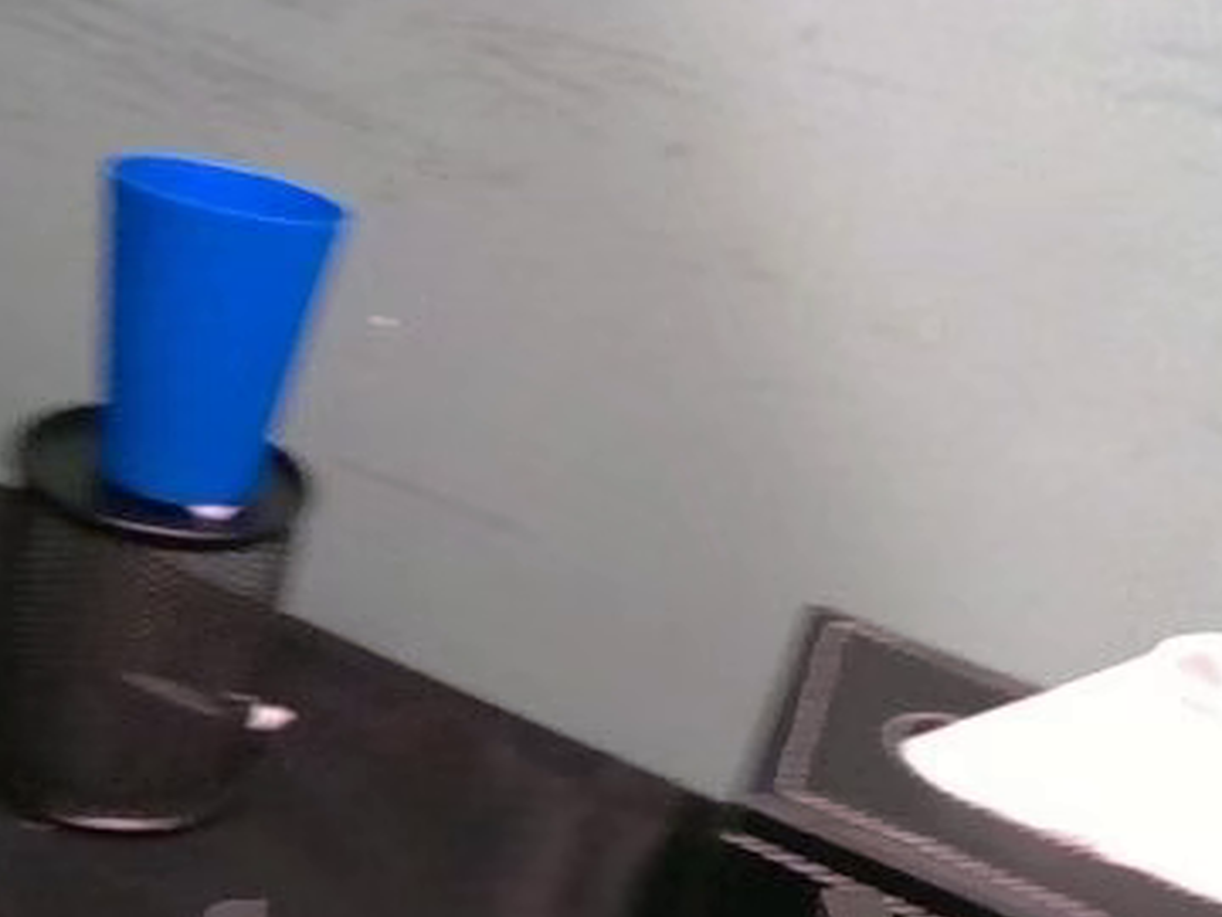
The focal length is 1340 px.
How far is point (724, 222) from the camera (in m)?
0.673
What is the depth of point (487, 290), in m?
0.734
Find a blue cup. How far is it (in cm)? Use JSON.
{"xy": [218, 249], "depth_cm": 32.2}
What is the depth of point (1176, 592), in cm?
63.8
